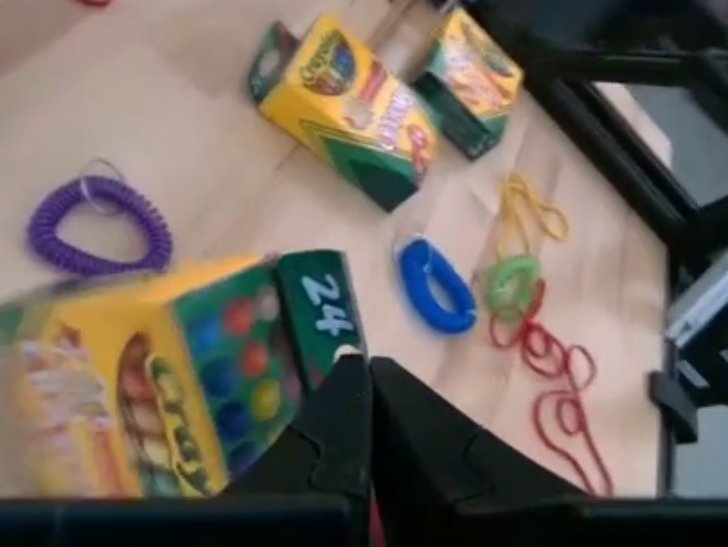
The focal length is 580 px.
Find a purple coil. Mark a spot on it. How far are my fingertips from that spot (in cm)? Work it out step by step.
Where the fingertips would meet: pixel (369, 388), depth ≈ 11.0 cm
Purple coil: pixel (97, 189), depth ≈ 24.3 cm
Ahead = object depth − fingertip depth = 24.3 − 11.0 = 13.3 cm
Right of the fingertips ≈ -10.1 cm
Down from the fingertips ≈ -5.9 cm
Straight-line distance = √(ahead² + right² + down²) = √(13.3² + (-10.1)² + (-5.9)²) = 17.7 cm
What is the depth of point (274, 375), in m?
0.13
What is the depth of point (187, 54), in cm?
30.2
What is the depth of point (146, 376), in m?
0.13
